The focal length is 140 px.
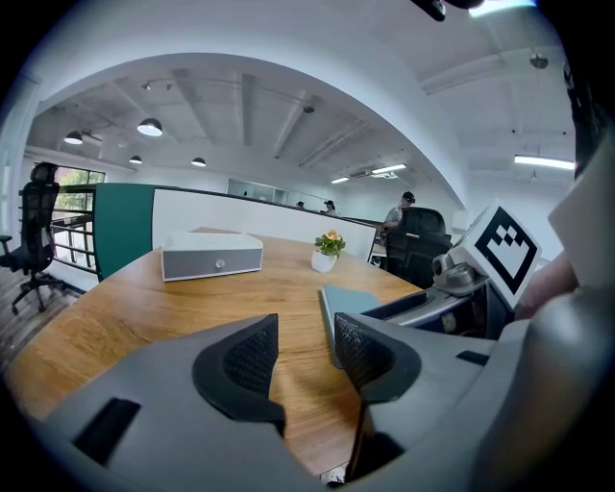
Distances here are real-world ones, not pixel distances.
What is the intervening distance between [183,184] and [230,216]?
5.372 meters

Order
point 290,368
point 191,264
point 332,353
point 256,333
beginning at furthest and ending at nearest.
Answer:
point 191,264
point 332,353
point 290,368
point 256,333

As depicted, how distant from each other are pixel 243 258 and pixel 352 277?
38.5 centimetres

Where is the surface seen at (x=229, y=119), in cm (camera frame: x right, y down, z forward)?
(-221.7, -358.2, 306.6)

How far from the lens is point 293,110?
8.926ft

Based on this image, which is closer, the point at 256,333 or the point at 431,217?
the point at 256,333

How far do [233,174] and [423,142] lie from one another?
217.98 inches

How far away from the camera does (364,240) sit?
4.334ft

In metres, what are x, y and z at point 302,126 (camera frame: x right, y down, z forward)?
(-0.135, -3.341, 3.410)

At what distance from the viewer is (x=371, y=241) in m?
1.358

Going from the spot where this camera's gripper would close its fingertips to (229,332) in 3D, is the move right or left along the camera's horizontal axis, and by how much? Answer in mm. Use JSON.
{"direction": "left", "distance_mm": 47}

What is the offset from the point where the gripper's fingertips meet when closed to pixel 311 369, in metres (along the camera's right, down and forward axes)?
(-0.002, 0.106, 0.042)

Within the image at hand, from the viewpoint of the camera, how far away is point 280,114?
2963 millimetres

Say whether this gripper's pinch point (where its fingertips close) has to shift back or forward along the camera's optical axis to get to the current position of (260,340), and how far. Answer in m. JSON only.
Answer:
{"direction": "back", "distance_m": 0.039}

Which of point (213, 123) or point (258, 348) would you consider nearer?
point (258, 348)

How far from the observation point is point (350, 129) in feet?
10.053

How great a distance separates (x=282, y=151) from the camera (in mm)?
4974

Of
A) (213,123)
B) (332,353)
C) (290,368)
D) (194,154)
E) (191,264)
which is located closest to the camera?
(290,368)

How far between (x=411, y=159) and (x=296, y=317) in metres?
4.869

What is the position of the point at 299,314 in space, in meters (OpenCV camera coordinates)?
(-0.015, 0.133, 0.260)

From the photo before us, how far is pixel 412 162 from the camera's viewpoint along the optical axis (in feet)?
10.800

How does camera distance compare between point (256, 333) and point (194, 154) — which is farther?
point (194, 154)

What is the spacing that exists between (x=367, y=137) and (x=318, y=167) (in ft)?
9.264

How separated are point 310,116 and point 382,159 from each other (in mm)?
2489

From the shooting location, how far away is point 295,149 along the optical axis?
15.780 feet

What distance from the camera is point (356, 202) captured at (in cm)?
555.5

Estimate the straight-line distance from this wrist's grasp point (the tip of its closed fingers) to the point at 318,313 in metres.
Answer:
0.185
